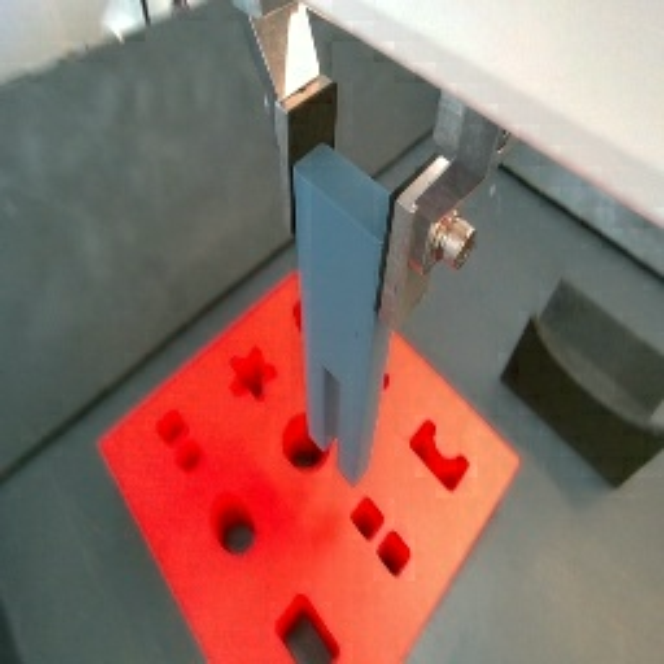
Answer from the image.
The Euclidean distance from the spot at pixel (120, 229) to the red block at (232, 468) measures 20.4 cm.
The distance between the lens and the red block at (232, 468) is 29.7 cm.
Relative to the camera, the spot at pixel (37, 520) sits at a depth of 32.4 cm.
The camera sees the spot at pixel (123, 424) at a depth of 31.2 cm.
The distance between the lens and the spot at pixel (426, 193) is 10.7 cm.
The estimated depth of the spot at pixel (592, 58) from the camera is 6.0 cm.
